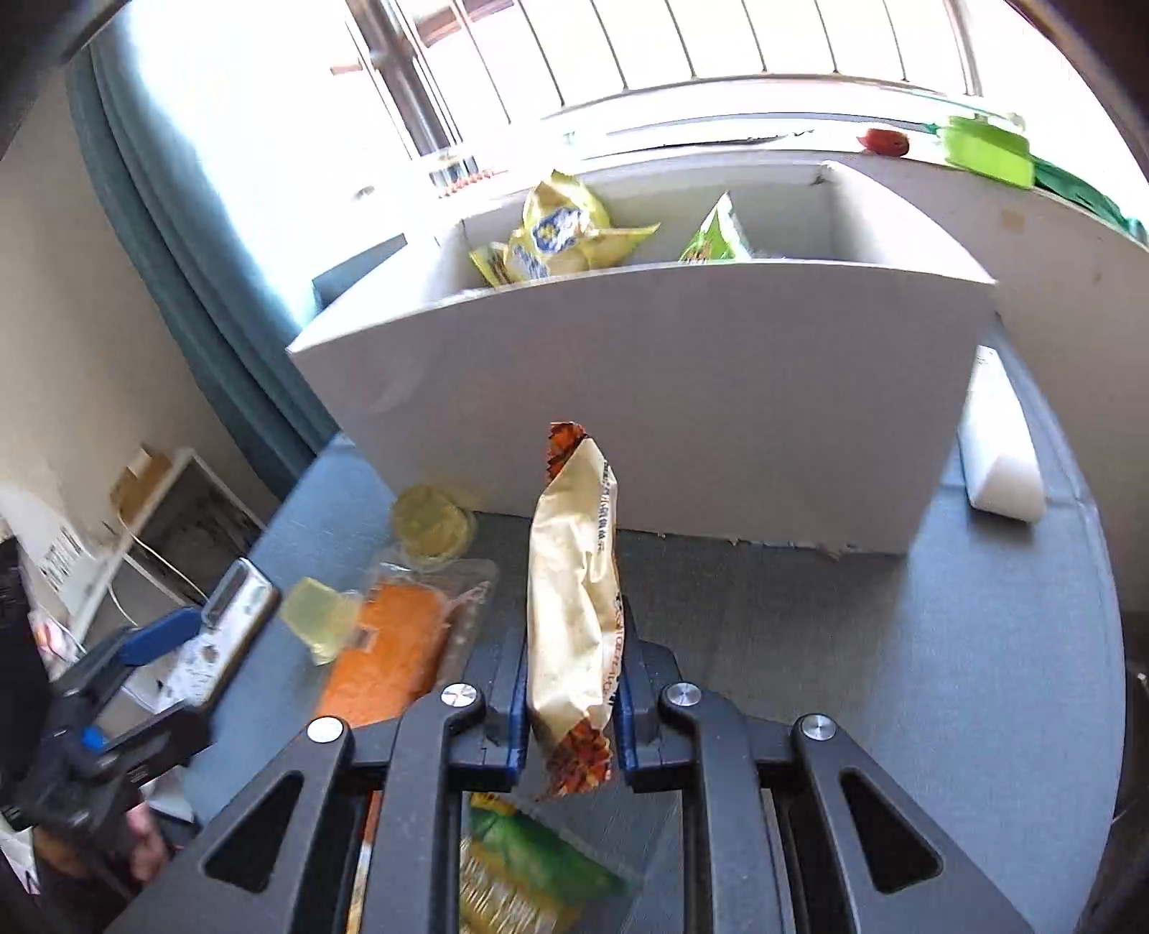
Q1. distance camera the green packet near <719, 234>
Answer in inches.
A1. 6.9

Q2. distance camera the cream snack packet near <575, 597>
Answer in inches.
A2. 3.2

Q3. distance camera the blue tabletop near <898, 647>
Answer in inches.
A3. 4.9

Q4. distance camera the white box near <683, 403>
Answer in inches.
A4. 5.3

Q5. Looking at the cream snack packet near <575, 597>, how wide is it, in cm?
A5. 1.8

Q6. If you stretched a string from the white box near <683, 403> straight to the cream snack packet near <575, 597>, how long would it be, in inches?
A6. 3.2

